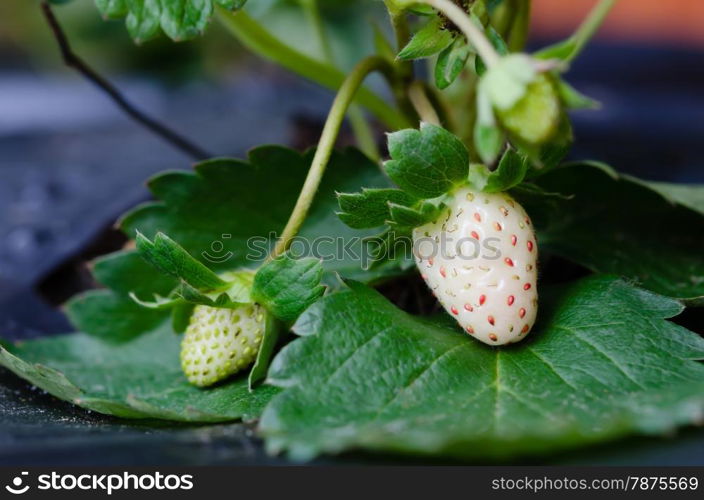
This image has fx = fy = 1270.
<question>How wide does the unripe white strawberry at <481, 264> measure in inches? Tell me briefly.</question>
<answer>Probably around 0.9 inches.</answer>
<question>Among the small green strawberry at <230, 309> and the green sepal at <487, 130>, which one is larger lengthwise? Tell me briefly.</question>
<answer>The small green strawberry, in real size.</answer>
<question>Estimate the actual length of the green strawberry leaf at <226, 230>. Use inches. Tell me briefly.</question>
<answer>It's 3.0 inches long.</answer>
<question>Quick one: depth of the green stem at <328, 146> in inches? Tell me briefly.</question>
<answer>Estimated at 10.0 inches.</answer>
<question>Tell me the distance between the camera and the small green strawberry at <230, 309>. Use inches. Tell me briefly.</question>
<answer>Maybe 9.9 inches.</answer>
